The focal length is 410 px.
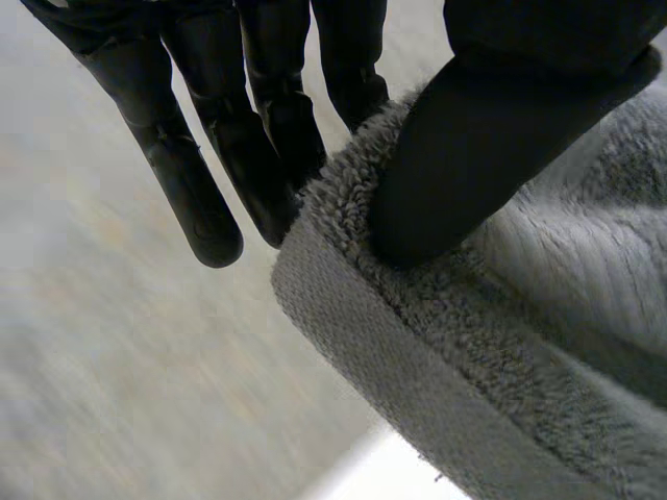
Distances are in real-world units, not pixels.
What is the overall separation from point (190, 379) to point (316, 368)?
0.539 feet

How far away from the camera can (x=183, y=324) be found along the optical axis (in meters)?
0.518

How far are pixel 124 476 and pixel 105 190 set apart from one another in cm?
35.0

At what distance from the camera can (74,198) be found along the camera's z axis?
490 mm

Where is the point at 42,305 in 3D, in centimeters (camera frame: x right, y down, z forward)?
(-34.3, 6.1, 47.6)

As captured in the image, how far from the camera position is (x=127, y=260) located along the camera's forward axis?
0.504 m

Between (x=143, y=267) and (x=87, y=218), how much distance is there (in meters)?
0.087

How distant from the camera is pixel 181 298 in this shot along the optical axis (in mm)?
519

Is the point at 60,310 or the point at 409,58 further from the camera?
the point at 409,58

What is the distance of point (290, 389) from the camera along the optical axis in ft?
1.807

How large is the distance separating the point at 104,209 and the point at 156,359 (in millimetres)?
196

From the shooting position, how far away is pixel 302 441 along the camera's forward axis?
1.807ft

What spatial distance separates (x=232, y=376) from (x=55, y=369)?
205 millimetres

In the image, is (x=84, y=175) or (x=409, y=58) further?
(x=409, y=58)

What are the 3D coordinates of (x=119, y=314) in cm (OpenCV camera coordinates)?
(-26.4, 7.4, 49.9)

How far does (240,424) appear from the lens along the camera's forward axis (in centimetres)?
53.0

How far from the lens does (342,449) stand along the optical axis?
0.565m

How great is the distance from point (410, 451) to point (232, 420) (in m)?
0.229

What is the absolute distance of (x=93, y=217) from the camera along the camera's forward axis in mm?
495

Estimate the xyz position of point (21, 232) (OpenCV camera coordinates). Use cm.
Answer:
(-36.5, -2.4, 47.3)
